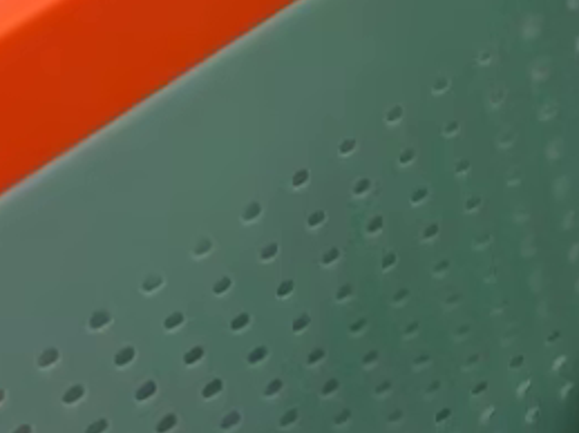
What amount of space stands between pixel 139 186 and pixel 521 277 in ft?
0.314

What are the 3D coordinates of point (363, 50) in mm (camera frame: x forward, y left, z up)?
(224, -12, 27)

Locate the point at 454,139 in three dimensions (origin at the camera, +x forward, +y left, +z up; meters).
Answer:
(0.245, -0.030, 0.014)

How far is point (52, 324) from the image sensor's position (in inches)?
8.59

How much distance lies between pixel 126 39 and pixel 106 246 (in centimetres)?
3.4

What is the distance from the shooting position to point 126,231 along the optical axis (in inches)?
8.53

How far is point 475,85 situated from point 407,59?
0.017 metres

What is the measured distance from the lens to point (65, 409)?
0.228 metres

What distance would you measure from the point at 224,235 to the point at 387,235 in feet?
0.115

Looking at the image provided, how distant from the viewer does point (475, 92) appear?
0.242 meters

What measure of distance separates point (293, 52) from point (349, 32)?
1.0 centimetres

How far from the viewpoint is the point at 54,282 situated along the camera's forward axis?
214mm

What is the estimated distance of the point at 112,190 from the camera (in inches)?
8.34

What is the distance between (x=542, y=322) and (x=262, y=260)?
8.0 cm

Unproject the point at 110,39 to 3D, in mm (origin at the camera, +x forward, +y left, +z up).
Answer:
(200, 25, 25)

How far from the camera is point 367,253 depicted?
24.8cm

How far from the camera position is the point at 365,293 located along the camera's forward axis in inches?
9.98

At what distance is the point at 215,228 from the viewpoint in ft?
0.743
